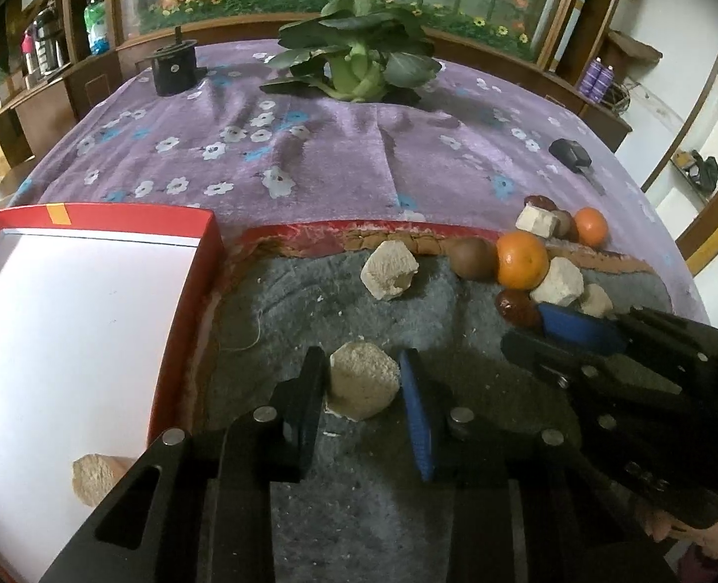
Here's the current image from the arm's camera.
the depth at point (273, 152)? 199 millimetres
Using depth, how far is the red-rimmed white tray at pixel (185, 318) from the black pot at pixel (173, 67)? 339 millimetres
Camera distance of point (576, 192)? 263 millimetres
Is the grey mat at pixel (316, 310) further away from the camera than the red-rimmed white tray at pixel (185, 318)? Yes
Range to point (478, 58)? 909 millimetres
please estimate depth for the purple flowered cloth at pixel (316, 161) 209 millimetres
How far into the scene is the leafy green vegetable at pixel (360, 67), counting from the camera? 232 millimetres
